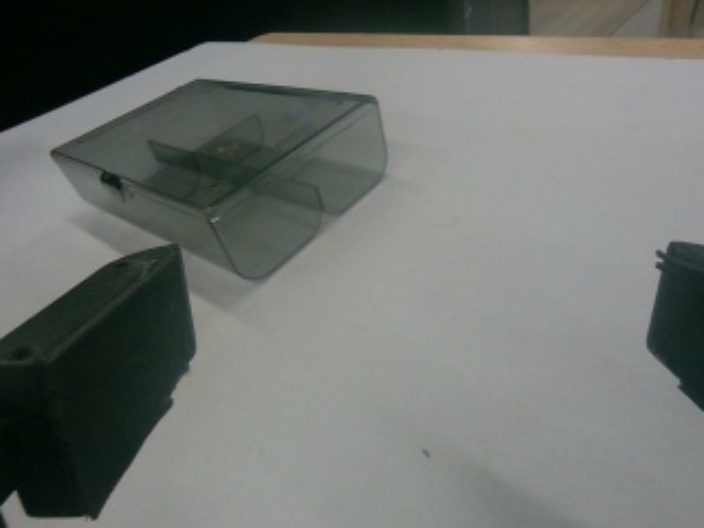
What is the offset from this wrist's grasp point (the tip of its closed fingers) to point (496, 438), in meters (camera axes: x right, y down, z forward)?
(0.030, 0.051, 0.041)

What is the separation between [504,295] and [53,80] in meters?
0.93

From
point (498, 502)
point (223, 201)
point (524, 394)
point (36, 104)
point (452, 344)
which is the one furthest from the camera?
point (36, 104)

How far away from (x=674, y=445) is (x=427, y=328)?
9.3cm

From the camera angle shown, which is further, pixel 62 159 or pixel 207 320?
pixel 62 159

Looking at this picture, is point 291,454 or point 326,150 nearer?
point 291,454

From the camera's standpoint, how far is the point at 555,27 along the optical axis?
2.37 metres

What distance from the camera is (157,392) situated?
0.262 feet

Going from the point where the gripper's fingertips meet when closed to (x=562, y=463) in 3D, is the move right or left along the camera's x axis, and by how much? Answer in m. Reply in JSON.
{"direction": "right", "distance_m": 0.047}

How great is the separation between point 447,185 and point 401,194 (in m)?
0.03

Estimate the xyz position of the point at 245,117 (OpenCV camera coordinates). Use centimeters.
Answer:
(-8.0, -11.1, 36.7)

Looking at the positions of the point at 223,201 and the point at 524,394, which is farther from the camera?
the point at 223,201

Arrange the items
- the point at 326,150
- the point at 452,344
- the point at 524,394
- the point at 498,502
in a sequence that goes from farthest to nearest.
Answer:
the point at 326,150, the point at 452,344, the point at 524,394, the point at 498,502

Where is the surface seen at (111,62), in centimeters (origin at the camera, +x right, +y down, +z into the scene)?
(-44.5, -37.4, 91.6)

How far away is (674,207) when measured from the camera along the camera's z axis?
0.21 m

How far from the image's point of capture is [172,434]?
0.19 m

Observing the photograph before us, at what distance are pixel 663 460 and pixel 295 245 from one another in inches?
7.32

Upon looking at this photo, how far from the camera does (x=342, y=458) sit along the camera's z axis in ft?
0.53

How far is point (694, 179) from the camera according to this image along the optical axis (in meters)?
0.23

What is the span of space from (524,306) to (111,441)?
0.16m

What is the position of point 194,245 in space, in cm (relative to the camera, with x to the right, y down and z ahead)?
(-8.1, -1.0, 25.4)

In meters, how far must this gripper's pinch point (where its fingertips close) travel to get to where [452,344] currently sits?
0.08

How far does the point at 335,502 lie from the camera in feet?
0.49

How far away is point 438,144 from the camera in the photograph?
315mm

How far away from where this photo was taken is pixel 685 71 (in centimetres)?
31.0

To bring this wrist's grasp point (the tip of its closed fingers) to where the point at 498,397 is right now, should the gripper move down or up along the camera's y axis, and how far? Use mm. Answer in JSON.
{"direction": "down", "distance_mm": 40}

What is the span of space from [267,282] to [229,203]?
0.156ft
